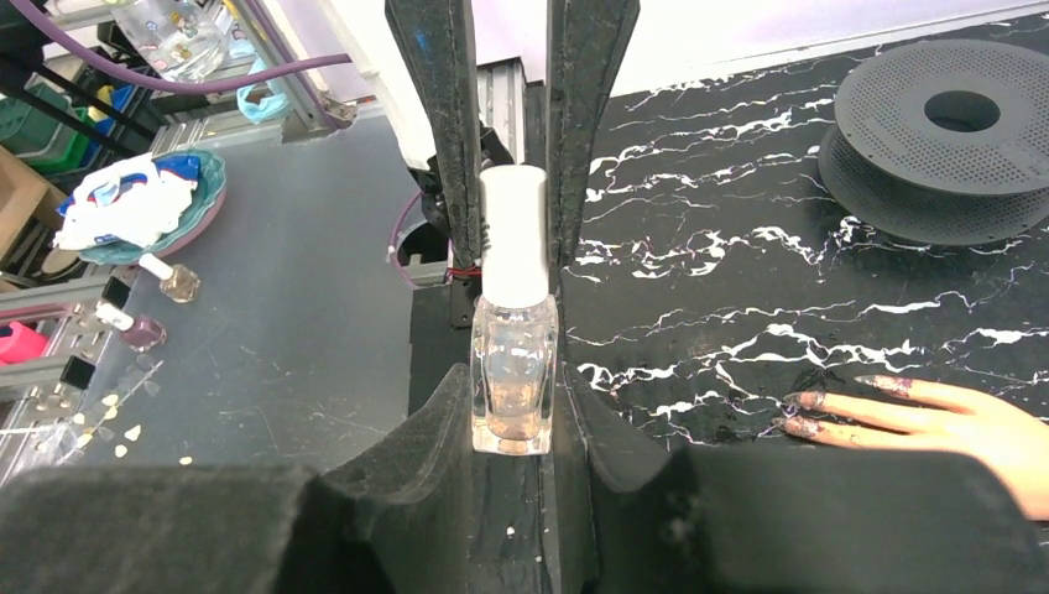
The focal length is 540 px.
### Identify the polish bottle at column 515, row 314 and give its position relative to the camera as x, y, z in m, using the axes x right, y down, z forward.
-0.002, 0.003, 0.127

